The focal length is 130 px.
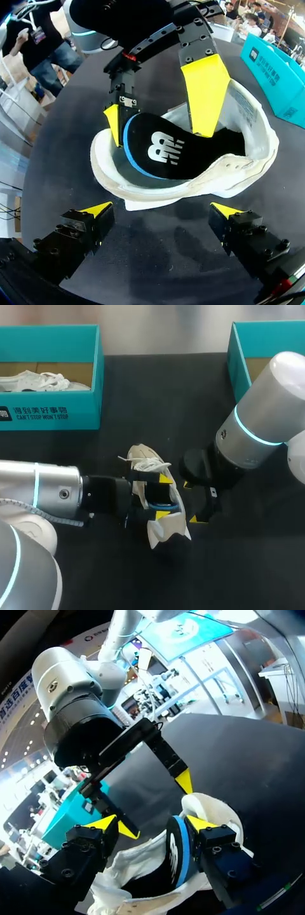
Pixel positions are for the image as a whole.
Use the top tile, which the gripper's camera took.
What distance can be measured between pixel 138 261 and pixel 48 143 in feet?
0.997

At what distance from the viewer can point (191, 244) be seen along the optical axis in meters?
0.159

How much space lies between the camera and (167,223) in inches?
6.90

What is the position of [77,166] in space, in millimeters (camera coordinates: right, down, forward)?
(-139, 25, 218)

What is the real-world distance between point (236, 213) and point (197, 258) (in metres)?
0.145

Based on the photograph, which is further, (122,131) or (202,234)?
(202,234)

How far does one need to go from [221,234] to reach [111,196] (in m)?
0.167

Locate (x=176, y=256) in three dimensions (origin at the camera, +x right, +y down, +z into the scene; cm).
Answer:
(3.3, 15.5, 15.3)

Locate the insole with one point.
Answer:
[165, 153]

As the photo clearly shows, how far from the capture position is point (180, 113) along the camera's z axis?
13.3 cm

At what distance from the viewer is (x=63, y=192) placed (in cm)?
20.0

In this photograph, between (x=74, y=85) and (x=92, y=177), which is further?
(x=74, y=85)

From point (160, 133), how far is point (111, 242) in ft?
0.587

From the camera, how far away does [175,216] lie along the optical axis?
0.178 m

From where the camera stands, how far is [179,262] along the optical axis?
0.148 meters

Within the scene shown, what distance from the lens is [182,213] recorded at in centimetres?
18.0

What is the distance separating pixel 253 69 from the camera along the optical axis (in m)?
0.308

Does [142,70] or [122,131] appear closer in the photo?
[122,131]
